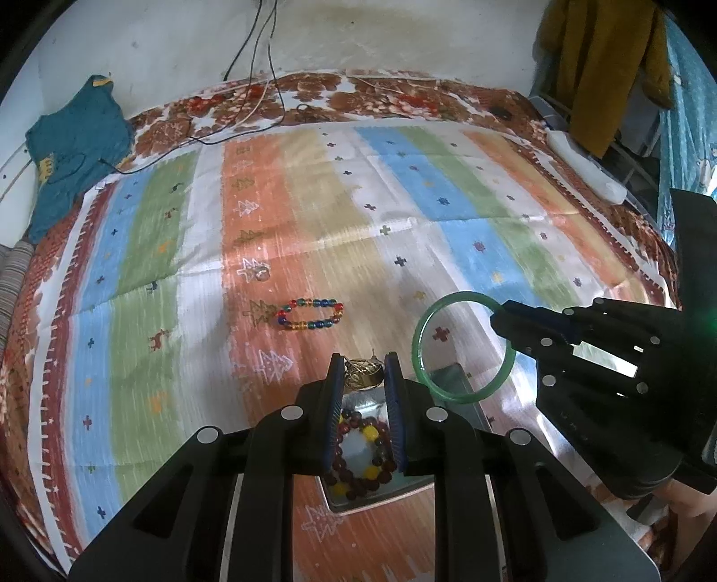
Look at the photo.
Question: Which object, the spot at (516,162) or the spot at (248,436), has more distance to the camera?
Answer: the spot at (516,162)

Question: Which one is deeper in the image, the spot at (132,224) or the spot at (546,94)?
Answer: I'd go with the spot at (546,94).

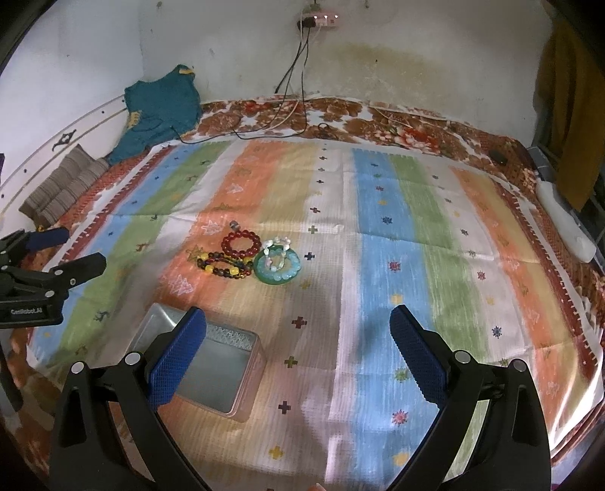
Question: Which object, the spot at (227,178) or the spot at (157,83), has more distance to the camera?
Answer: the spot at (157,83)

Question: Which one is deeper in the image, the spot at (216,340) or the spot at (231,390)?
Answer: I'd go with the spot at (216,340).

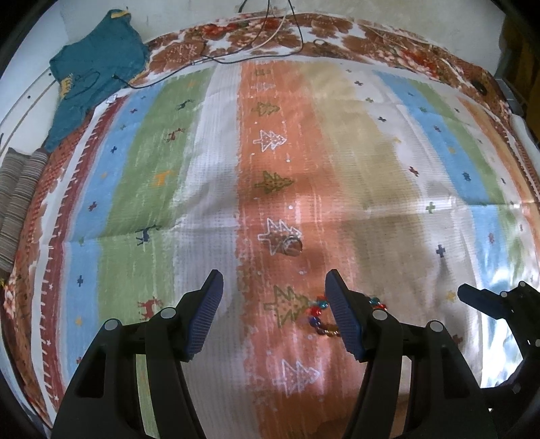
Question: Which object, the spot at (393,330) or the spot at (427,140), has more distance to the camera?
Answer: the spot at (427,140)

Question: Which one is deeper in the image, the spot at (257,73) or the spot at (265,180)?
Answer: I'd go with the spot at (257,73).

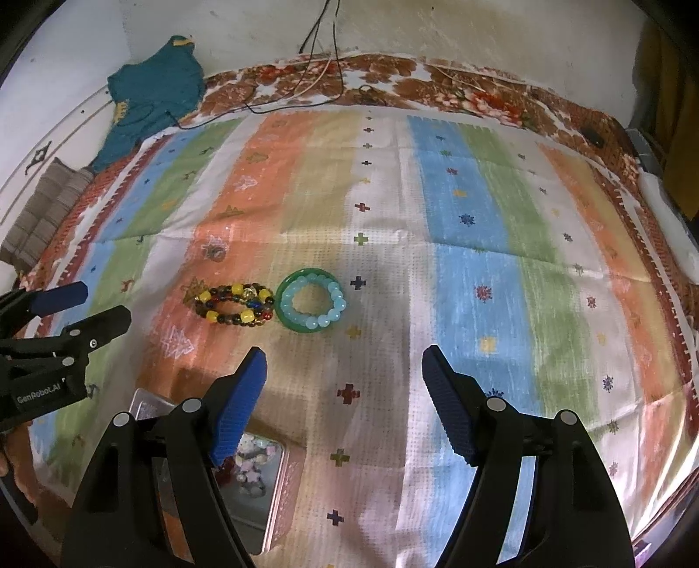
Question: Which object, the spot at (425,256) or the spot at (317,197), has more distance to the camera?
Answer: the spot at (317,197)

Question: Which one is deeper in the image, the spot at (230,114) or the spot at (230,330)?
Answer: I'd go with the spot at (230,114).

